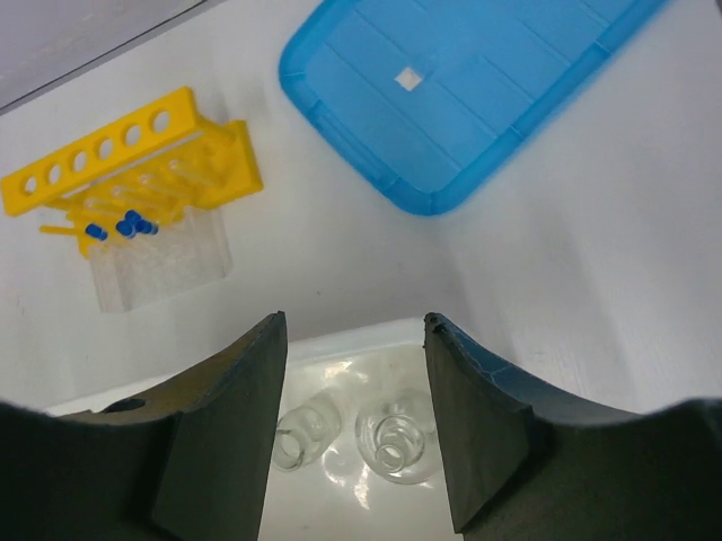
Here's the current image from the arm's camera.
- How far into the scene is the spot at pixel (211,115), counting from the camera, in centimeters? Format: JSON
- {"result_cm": 47.3}
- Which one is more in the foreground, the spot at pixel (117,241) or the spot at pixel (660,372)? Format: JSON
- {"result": "spot at pixel (660,372)"}
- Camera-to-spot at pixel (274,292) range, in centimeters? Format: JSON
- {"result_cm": 44.1}
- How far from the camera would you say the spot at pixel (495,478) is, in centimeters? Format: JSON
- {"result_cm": 7.4}
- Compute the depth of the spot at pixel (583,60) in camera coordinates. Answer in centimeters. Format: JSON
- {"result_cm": 36.6}
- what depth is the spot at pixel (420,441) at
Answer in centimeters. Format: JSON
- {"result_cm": 38.2}
